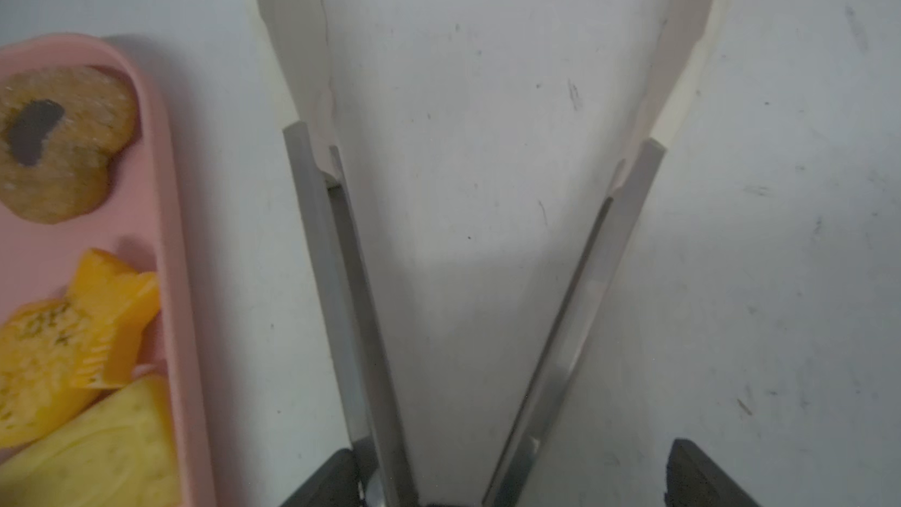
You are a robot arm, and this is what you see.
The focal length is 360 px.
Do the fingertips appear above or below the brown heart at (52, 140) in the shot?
below
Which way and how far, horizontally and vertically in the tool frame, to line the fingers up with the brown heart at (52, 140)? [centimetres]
14.4 centimetres to the left; 6.6 centimetres up
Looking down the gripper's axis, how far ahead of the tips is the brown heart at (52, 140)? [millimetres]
57 millimetres
